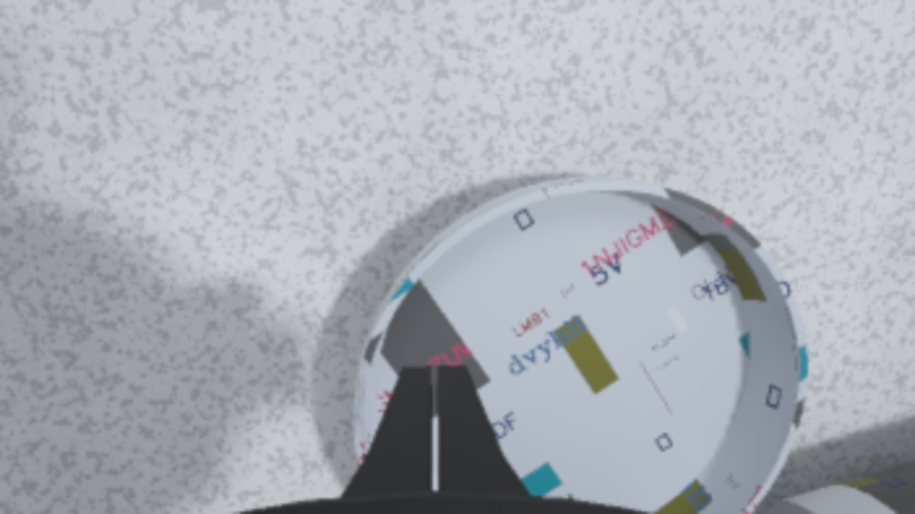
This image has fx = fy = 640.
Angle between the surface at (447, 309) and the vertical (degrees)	90
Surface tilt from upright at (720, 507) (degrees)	7
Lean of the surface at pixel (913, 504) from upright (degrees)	5
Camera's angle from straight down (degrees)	20
